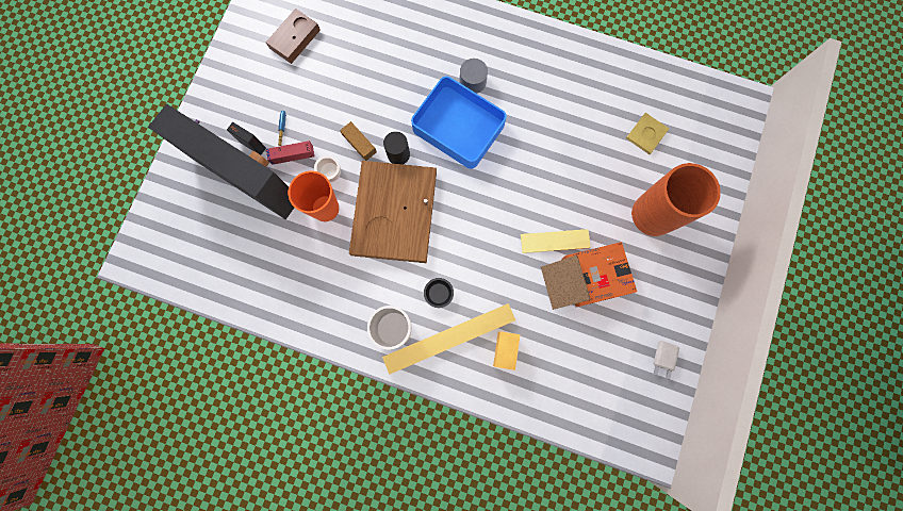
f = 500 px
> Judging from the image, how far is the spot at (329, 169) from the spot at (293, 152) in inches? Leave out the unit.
2.8
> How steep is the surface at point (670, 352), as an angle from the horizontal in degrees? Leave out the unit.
1
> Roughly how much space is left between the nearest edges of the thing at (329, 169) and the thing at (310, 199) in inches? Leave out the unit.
0.8
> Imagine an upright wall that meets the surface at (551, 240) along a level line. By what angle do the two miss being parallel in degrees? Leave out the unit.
90
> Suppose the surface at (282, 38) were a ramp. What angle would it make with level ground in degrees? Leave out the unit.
0
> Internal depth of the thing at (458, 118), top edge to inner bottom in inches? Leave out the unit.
1.3
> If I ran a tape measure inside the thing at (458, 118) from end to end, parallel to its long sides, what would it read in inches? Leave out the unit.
5.5
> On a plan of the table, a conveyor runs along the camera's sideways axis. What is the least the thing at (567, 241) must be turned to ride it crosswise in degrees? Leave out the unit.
85
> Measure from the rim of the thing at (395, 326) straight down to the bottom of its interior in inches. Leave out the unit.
2.6
